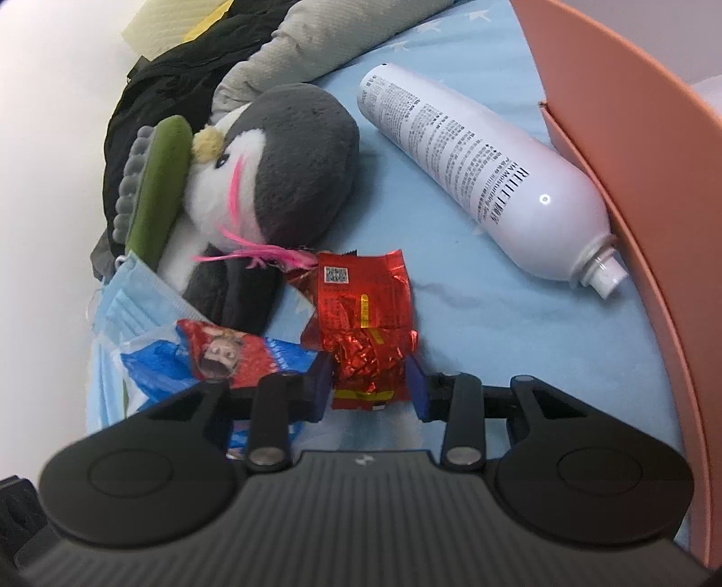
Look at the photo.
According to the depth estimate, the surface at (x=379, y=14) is 30 cm from the camera.
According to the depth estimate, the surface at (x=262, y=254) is 22 cm from the camera.
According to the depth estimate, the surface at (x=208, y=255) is 23 cm from the camera.
